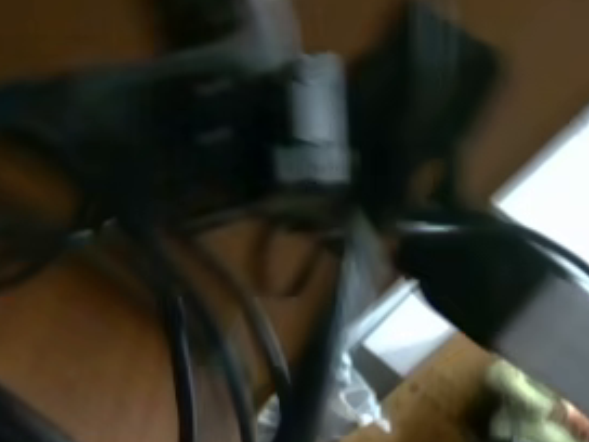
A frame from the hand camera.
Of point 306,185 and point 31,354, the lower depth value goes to point 306,185.
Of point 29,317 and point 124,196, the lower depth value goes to point 124,196.
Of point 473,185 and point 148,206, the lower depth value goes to point 148,206.
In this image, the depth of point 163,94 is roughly 28.4cm.
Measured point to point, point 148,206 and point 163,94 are 4.6cm apart.
